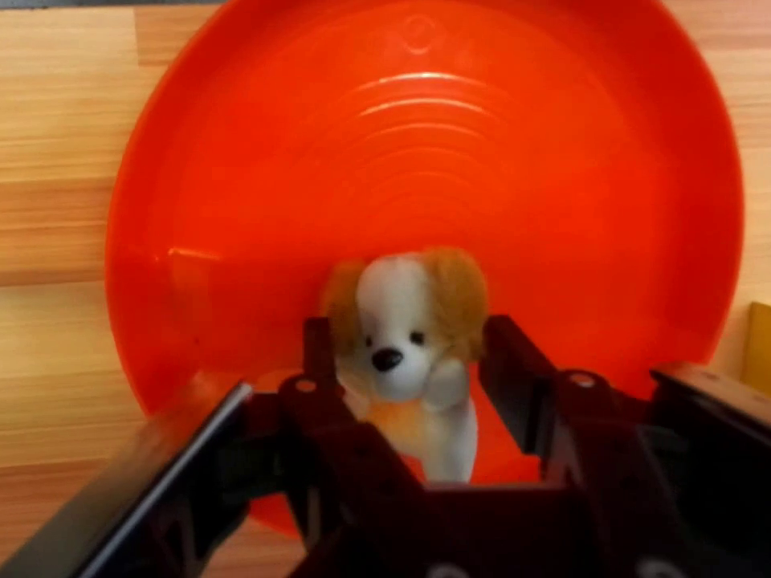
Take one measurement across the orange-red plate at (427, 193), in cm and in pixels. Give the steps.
Real span ~ 18.0 cm
Edges: (110, 210), (742, 187)
Span in pixels = sqrt((742 - 110)**2 + (210 - 187)**2) = 632 px
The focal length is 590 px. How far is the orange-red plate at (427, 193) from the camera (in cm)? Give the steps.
Distance = focal length * real span / span in pixels = 590 * 18.0 / 632 = 16.8 cm
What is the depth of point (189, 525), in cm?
10.1
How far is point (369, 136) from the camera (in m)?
0.176
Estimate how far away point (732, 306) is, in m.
0.200
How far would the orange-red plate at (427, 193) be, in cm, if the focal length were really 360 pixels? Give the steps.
Distance = focal length * real span / span in pixels = 360 * 18.0 / 632 = 10.3 cm
